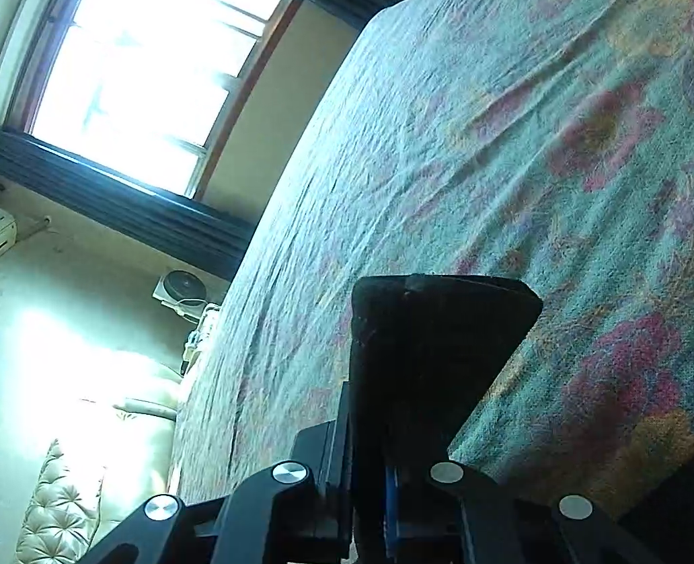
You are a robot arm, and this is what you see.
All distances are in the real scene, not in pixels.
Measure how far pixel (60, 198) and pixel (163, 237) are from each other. 38.1 inches
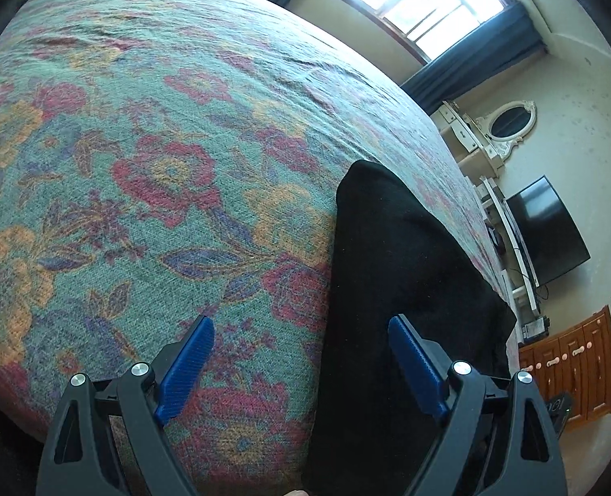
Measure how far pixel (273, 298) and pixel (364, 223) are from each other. 3.5 inches
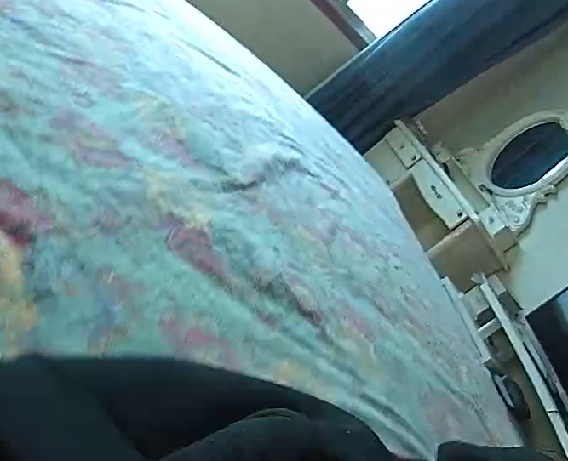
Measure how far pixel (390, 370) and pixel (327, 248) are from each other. 7.8 inches
